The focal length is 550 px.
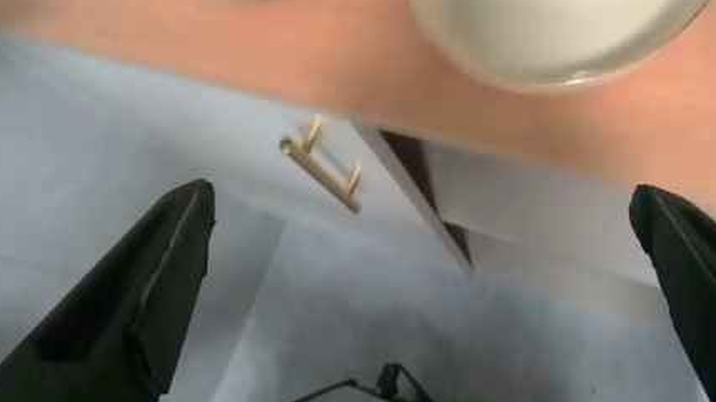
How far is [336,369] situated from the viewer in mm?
1059

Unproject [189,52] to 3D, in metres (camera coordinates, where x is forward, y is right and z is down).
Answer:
(0.358, -0.108, -0.096)

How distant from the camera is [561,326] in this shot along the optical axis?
914 millimetres

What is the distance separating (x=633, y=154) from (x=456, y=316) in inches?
30.80

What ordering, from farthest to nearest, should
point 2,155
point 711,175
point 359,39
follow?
1. point 2,155
2. point 359,39
3. point 711,175

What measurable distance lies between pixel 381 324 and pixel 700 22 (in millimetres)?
858

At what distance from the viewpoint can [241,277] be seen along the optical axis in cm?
106.2

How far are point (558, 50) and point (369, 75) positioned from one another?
0.101 metres

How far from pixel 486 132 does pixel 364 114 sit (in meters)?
0.068

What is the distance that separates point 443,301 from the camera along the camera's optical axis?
1.003 metres

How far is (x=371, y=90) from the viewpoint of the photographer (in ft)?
0.990

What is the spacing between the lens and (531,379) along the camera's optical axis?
912 mm

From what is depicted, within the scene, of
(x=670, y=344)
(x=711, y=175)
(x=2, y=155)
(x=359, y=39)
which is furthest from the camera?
(x=670, y=344)

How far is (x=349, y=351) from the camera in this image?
1057mm

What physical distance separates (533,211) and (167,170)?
491 millimetres

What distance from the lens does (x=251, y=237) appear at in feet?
3.369

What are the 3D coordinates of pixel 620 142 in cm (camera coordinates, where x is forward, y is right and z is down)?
(24.7, 12.2, -2.7)

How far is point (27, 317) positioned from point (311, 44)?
562mm

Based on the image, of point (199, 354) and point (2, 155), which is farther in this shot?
point (199, 354)

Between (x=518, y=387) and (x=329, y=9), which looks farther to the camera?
(x=518, y=387)

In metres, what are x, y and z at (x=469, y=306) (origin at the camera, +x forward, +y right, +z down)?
(0.982, 0.205, 0.192)

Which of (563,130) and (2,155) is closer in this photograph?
(563,130)

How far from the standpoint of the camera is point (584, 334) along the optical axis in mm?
896
